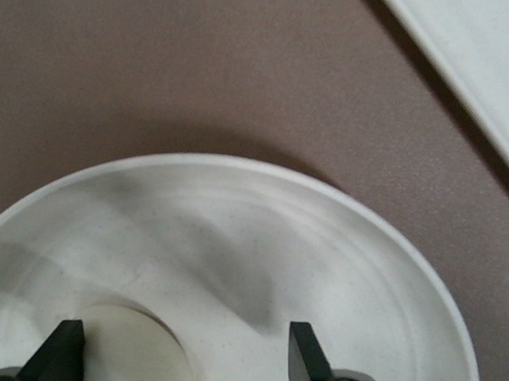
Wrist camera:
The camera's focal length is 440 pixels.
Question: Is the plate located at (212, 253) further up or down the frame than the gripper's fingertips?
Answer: up

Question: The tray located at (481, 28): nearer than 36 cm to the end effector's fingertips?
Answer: yes

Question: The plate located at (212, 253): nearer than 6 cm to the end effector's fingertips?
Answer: yes

